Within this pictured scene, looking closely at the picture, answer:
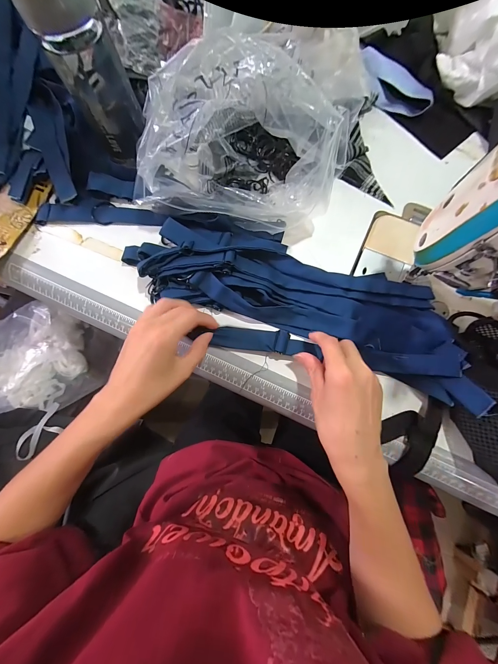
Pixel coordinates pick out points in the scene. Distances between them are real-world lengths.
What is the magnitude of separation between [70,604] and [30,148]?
50.9 cm

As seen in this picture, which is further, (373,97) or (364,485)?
(373,97)

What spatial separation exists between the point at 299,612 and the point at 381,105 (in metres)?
0.611

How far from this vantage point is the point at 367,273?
347mm

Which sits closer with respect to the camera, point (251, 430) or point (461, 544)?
point (251, 430)

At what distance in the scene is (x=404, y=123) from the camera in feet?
1.320

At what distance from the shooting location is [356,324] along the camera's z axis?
320mm

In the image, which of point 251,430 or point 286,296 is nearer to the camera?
point 286,296

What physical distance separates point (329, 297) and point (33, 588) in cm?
38.6

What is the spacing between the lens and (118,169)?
1.215 ft

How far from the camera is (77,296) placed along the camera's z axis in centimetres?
35.6

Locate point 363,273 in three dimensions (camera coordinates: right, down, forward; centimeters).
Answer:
(14.8, -7.6, 34.8)

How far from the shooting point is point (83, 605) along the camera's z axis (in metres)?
0.196

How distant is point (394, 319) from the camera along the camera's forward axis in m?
0.317

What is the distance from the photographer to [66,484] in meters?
0.264

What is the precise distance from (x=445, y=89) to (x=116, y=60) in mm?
448

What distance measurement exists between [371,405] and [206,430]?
35.1 centimetres

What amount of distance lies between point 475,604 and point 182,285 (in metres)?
1.224

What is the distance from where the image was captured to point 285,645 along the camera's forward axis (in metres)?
0.178

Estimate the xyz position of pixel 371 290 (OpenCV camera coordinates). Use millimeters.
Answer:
(146, -49, 321)

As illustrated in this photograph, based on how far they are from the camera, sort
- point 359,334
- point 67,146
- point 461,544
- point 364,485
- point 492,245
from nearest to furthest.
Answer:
point 492,245 → point 364,485 → point 359,334 → point 67,146 → point 461,544

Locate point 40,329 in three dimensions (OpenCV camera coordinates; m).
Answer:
(-0.451, -0.005, 0.581)

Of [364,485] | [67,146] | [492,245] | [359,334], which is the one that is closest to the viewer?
[492,245]
